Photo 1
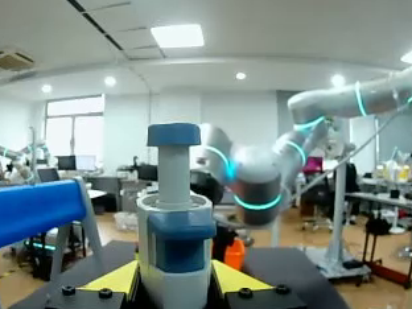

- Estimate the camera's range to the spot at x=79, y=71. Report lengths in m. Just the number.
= 4.16
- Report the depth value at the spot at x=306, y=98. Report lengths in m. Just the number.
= 0.81
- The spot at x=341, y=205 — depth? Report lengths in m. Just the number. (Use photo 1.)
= 2.45
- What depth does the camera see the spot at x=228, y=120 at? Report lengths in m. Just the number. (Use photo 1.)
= 5.67
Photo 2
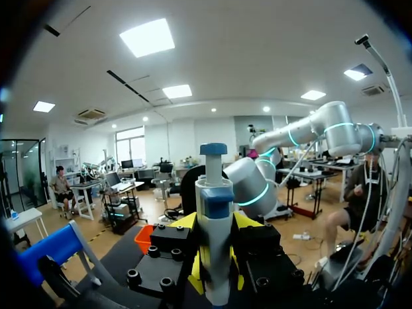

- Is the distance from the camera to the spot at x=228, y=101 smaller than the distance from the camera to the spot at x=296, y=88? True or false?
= false
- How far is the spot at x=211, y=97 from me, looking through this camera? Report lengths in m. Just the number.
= 3.66
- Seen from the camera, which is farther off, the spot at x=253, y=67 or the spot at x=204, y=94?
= spot at x=204, y=94
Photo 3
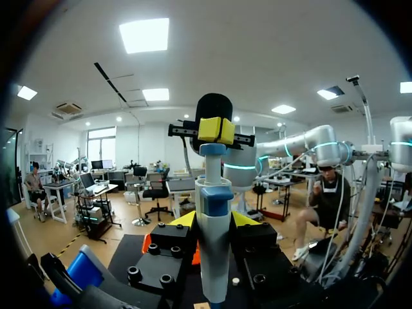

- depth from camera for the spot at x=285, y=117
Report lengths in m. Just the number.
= 4.73
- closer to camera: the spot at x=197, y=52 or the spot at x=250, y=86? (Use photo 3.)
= spot at x=197, y=52
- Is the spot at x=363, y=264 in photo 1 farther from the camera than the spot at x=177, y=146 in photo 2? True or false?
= false
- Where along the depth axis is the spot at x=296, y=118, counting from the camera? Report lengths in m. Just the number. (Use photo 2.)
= 5.36
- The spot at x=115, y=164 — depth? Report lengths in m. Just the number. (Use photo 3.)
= 4.46
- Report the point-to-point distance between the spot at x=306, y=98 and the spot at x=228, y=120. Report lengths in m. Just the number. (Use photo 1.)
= 4.89
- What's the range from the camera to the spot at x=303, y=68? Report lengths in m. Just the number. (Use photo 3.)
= 1.53
